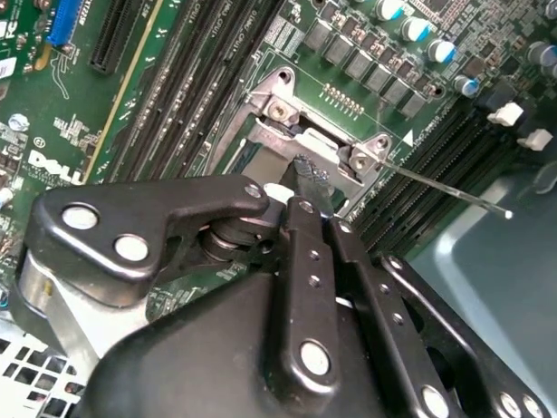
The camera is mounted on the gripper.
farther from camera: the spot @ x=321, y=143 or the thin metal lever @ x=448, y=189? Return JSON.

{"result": "spot @ x=321, y=143"}

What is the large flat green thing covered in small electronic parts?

A circuit board.

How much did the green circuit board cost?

The photo doesn't show its price, so I can't tell.

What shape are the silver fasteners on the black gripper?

They look round.

